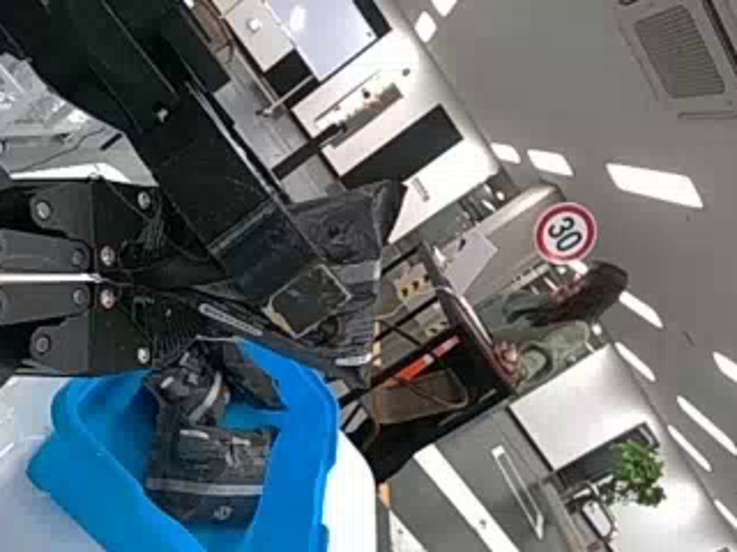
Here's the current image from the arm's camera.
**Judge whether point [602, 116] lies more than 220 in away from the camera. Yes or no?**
No.

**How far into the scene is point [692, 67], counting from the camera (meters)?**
Approximately 2.665 m.

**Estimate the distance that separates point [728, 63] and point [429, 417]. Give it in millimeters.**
Approximately 2244 mm.

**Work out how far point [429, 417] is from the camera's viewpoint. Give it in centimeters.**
Approximately 203.7 cm.

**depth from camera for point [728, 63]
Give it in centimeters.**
Approximately 243.1 cm.

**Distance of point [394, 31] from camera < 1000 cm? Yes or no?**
Yes.

